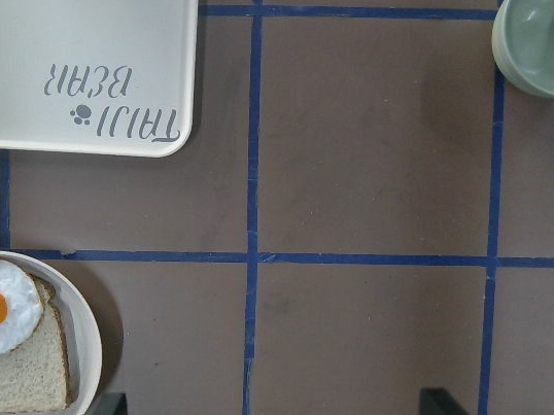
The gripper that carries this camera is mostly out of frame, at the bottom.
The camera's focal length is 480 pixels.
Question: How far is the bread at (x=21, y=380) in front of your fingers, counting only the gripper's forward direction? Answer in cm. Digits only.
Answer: 29.1

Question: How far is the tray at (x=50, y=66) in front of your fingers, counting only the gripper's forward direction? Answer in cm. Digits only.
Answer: 32.0

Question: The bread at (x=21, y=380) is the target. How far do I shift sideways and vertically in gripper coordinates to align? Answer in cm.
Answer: 22.0 to the left; 12.3 down

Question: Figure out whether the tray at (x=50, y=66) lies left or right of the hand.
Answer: left

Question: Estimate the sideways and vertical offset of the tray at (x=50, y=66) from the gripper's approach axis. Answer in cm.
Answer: 18.9 to the left; 17.9 up

